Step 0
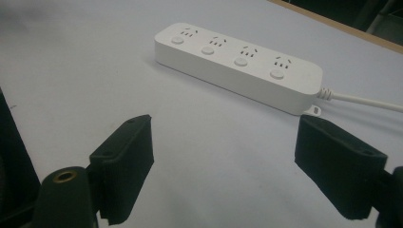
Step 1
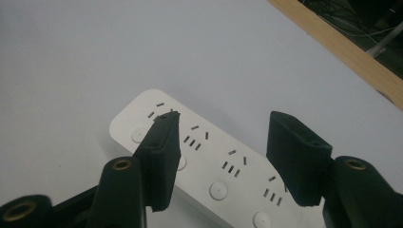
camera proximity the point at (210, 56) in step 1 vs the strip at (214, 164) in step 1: The strip at (214, 164) in step 1.
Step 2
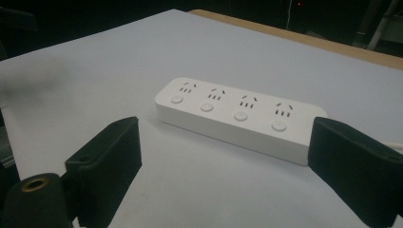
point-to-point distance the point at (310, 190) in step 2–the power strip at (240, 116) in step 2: 10.1 centimeters.
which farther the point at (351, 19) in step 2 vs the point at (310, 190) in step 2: The point at (351, 19) in step 2.
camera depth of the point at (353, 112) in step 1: 28.3 centimeters.
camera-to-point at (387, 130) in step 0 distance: 22.8 centimeters.
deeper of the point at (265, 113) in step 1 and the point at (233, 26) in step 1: The point at (233, 26) in step 1.
